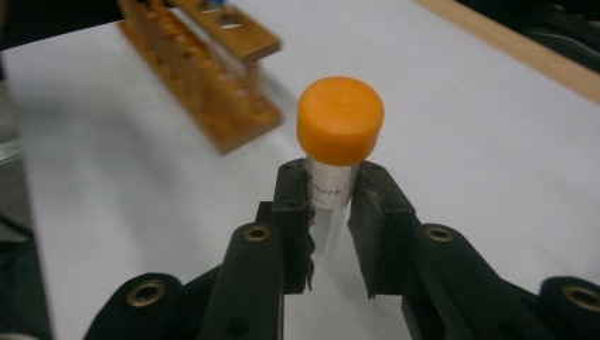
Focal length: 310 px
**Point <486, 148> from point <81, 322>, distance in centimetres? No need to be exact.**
34

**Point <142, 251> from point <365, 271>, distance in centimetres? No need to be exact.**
18

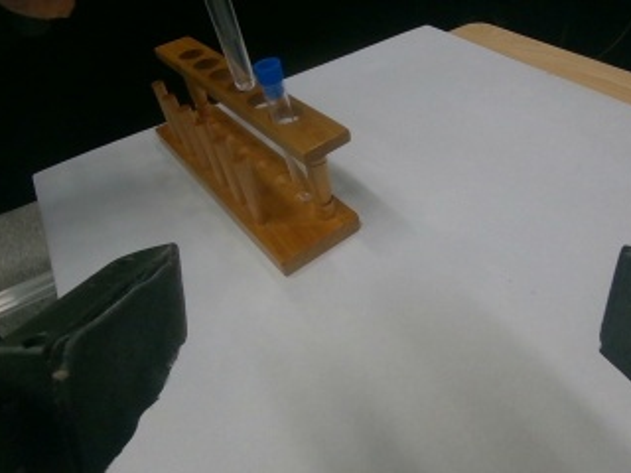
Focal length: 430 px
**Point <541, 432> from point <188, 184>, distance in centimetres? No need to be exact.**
33

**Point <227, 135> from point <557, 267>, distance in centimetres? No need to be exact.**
30

